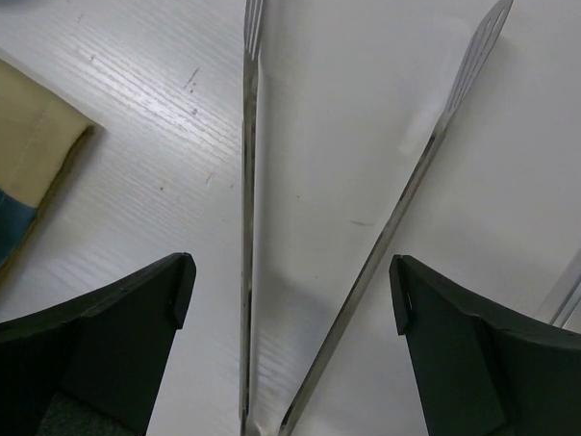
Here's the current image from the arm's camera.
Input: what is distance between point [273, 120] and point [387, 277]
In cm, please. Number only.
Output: 10.6
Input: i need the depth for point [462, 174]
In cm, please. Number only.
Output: 20.1
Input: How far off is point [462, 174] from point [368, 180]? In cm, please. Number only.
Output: 5.1
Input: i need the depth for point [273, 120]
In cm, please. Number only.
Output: 20.5
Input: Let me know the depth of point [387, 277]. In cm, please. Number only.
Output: 20.7
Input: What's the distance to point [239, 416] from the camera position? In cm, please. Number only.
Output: 21.7
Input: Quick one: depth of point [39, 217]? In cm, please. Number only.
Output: 21.2
